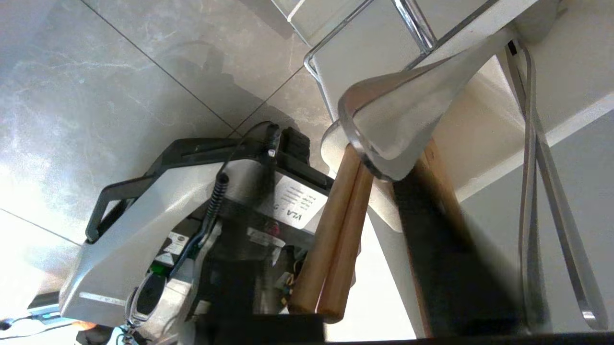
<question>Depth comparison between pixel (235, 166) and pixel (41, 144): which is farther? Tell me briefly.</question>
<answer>The farther one is pixel (41, 144).</answer>
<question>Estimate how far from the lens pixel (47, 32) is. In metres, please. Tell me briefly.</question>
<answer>0.628m from the camera.</answer>
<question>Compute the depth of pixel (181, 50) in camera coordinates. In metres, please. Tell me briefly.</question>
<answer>0.662m, roughly.</answer>
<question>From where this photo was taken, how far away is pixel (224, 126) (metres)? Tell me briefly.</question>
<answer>The depth is 0.759m.</answer>
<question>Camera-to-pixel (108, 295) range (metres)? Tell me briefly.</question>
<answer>It's about 0.699m away.</answer>
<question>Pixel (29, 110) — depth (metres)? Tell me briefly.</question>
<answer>Roughly 0.713m.</answer>
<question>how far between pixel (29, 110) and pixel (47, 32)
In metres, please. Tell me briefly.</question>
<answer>They're about 0.198m apart.</answer>
